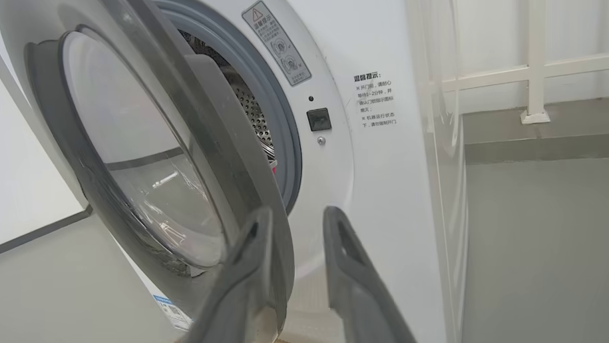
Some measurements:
relative depth the spot at 104,274 wrt the spot at 293,44: 74.9 centimetres.
sensor-to-spot at 426,98 distance: 27.4 centimetres.
direct distance the spot at 36,286–the spot at 399,140: 135.9 centimetres.
the spot at 594,173 range from camera: 84.2 centimetres.
viewer distance to the spot at 136,194: 47.9 centimetres.
camera-to-spot at 36,286 distance: 106.8 centimetres.
the spot at 399,140 depth from viewpoint: 27.6 centimetres.
